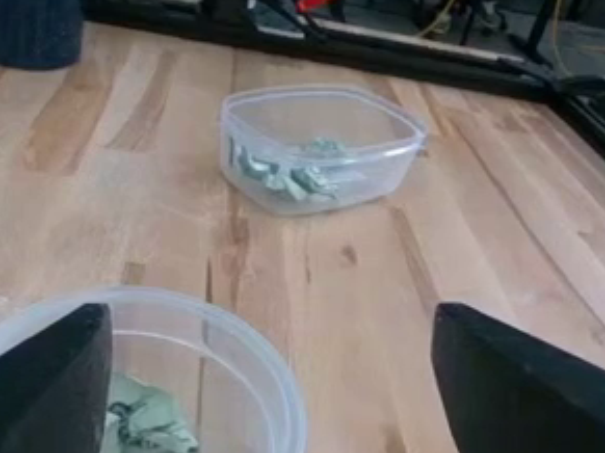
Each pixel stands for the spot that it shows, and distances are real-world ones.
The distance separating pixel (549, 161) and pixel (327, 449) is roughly 0.43m.
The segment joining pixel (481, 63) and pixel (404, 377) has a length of 0.55m.
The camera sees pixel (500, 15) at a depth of 4.15m.
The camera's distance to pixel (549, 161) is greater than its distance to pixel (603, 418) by 0.55m.
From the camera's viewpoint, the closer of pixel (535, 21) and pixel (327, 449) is pixel (327, 449).
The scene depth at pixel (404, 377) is 0.32m.
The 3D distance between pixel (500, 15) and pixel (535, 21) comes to 0.20m.
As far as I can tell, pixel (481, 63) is 0.79m from the camera.
